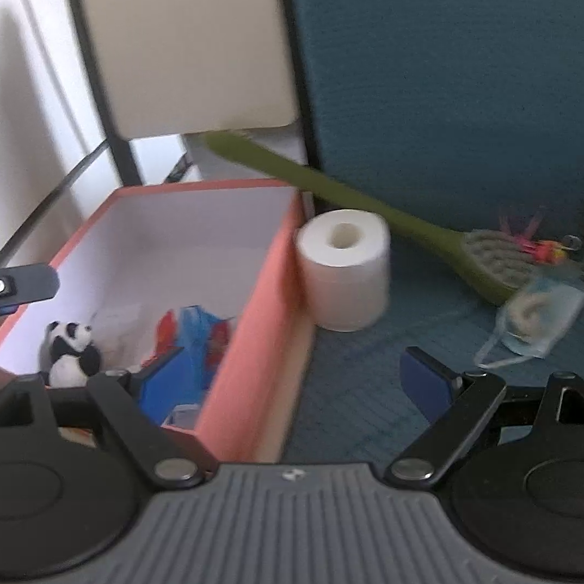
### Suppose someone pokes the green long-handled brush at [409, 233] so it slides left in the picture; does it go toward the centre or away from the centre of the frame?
toward the centre

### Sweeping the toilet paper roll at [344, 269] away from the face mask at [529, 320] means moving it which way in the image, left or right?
left

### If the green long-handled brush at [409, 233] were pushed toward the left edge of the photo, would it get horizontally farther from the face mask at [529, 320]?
yes

